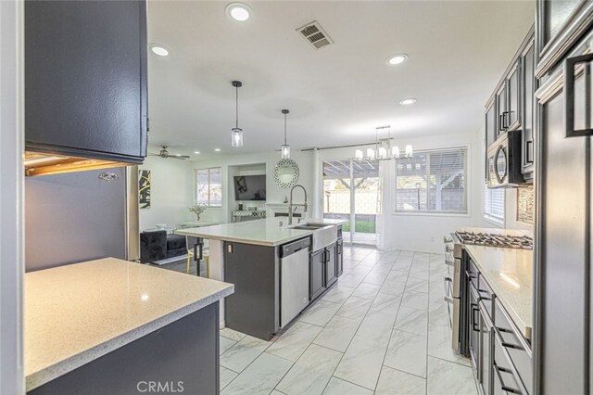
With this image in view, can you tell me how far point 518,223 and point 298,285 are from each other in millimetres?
2752

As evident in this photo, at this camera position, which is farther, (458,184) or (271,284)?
(458,184)

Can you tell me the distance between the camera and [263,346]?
87.0 inches

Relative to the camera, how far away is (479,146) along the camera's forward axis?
490cm

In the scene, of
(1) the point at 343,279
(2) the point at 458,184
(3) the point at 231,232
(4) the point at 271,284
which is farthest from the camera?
(2) the point at 458,184

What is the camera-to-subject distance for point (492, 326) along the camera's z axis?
48.9 inches

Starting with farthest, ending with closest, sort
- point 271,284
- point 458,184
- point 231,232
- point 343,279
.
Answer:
point 458,184 → point 343,279 → point 231,232 → point 271,284

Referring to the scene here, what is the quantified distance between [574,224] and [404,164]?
5.59 metres

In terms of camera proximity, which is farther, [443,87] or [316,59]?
[443,87]

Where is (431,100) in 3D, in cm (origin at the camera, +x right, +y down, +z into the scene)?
(178, -128, 335)

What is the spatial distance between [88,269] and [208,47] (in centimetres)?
185

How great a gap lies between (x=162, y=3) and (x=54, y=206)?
1393 millimetres

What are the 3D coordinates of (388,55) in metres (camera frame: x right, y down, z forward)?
(0.81, -1.25, 2.24)

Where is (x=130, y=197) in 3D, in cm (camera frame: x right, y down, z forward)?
(-112, 0, 171)

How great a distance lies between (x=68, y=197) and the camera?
1397 millimetres

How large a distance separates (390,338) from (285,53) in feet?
8.89

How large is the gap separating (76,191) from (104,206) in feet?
0.52

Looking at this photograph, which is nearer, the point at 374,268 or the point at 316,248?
the point at 316,248

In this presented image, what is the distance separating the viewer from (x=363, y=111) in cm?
379

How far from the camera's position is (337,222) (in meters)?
3.67

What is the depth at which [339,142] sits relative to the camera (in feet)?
19.8

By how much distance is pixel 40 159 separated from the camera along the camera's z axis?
851 mm

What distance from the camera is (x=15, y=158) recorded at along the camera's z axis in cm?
43
